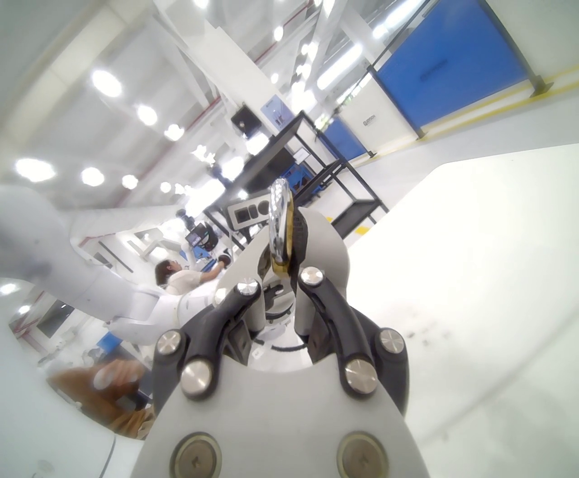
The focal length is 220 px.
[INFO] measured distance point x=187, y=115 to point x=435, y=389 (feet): 20.2
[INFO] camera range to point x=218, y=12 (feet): 11.1
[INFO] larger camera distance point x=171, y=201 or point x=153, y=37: point x=171, y=201
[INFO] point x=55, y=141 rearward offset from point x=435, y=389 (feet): 9.9
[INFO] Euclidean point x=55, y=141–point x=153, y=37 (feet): 7.5
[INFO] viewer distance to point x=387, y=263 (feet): 1.5
